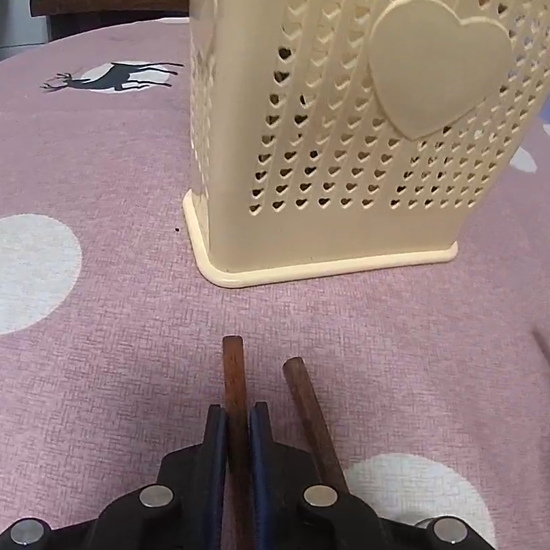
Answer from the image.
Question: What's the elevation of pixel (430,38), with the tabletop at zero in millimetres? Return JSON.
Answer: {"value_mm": 108}

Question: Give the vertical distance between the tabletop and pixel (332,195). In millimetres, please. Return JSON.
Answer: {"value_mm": 42}

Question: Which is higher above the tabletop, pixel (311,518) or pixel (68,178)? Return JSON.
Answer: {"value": "pixel (311,518)"}

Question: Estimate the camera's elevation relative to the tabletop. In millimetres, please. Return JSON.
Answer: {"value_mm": 130}

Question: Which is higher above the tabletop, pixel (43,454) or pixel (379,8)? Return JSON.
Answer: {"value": "pixel (379,8)"}

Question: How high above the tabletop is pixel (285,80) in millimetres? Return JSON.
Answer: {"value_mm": 87}

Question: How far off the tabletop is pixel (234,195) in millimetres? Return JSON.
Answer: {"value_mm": 45}

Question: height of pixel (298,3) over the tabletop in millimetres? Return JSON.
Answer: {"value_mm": 110}

